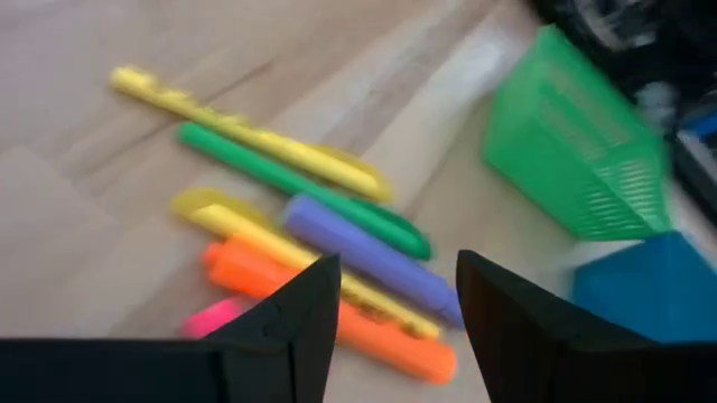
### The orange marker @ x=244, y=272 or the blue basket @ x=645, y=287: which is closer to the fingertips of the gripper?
orange marker

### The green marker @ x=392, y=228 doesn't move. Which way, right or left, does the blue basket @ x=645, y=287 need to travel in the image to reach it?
left

